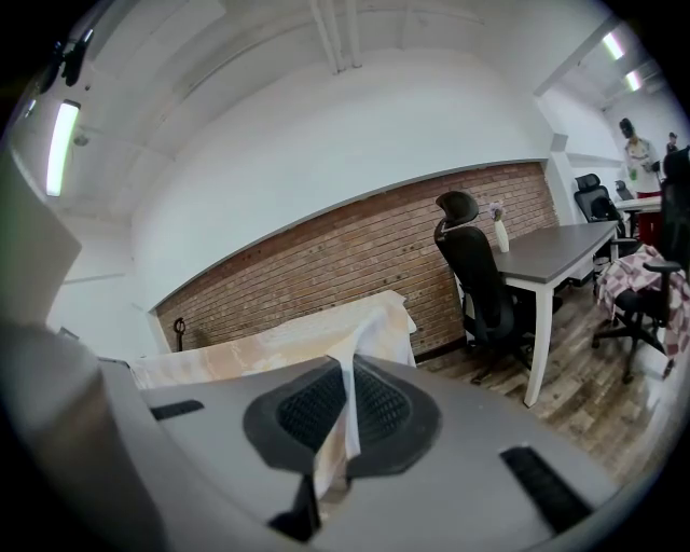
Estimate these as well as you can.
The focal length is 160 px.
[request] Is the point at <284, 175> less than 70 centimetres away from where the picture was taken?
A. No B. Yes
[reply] A.
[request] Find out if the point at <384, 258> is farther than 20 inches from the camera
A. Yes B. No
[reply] A.
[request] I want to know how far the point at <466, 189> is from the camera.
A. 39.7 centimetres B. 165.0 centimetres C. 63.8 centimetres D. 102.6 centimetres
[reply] D.
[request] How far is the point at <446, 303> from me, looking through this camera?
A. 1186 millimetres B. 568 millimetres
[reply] A.
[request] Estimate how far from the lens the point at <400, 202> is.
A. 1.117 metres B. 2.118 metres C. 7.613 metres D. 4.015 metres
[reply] A.
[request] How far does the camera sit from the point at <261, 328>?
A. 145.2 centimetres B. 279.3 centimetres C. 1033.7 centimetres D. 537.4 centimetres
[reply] A.
